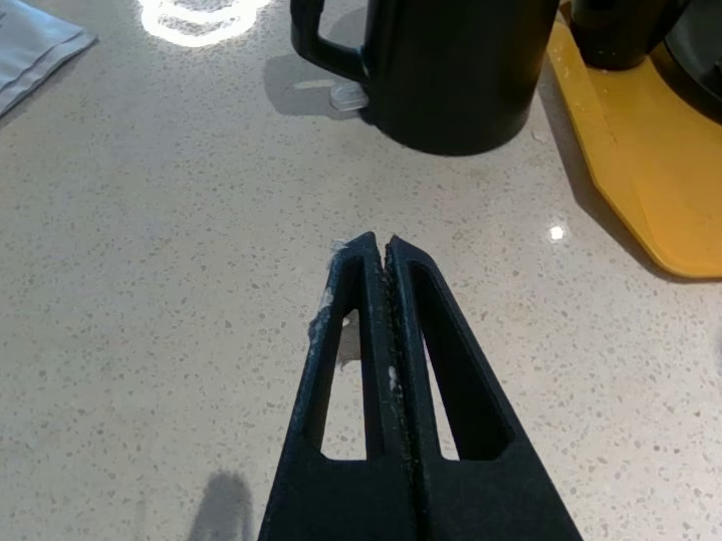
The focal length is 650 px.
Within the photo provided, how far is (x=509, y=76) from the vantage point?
1.516 feet

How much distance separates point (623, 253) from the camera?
0.461 meters

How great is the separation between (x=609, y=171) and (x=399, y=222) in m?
0.152

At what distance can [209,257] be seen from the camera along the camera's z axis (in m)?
0.441

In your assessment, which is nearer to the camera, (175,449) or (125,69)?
(175,449)

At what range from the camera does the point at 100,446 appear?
0.363 meters

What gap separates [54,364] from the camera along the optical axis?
0.390 meters

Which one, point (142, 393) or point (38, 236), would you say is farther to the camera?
point (38, 236)

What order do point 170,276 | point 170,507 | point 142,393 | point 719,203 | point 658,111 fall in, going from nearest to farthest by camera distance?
point 170,507 → point 142,393 → point 170,276 → point 719,203 → point 658,111

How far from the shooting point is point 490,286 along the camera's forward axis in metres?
0.439

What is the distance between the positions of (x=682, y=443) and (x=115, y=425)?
33.0 centimetres

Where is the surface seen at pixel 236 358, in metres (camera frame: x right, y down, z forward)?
(-0.078, 0.055, 0.399)

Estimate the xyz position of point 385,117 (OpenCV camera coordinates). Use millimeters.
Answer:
(17, -117, 503)

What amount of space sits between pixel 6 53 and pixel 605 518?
57.1 cm

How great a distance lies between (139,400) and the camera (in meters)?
0.379

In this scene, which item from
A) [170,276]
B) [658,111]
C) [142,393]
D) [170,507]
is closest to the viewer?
[170,507]

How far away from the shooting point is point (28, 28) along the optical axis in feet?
1.835

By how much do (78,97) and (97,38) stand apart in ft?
0.259

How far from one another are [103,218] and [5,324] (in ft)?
0.328

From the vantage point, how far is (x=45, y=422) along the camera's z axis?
1.211 ft

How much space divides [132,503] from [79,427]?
58mm

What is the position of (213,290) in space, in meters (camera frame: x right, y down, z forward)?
(-0.099, 0.013, 0.425)

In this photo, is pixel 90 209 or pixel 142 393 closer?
pixel 142 393
